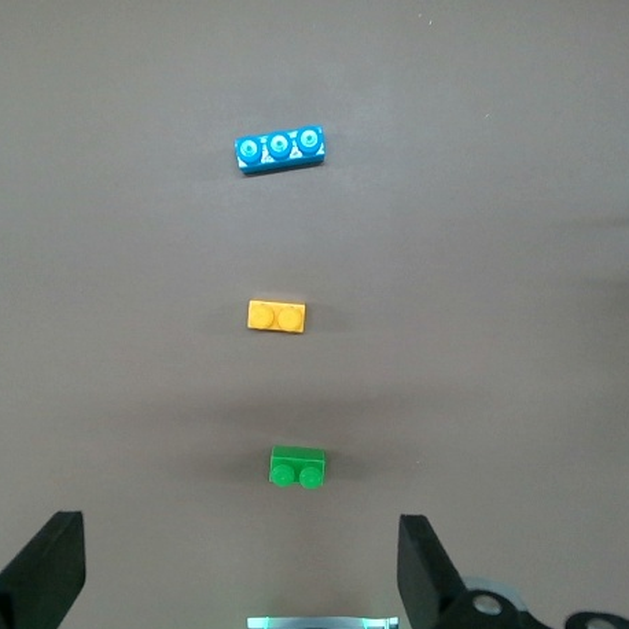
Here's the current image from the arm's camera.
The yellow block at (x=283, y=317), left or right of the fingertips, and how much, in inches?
0.6 right
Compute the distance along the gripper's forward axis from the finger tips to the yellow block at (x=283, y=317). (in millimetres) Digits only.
433
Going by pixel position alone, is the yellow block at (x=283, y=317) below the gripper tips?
no
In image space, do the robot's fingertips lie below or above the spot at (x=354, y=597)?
above
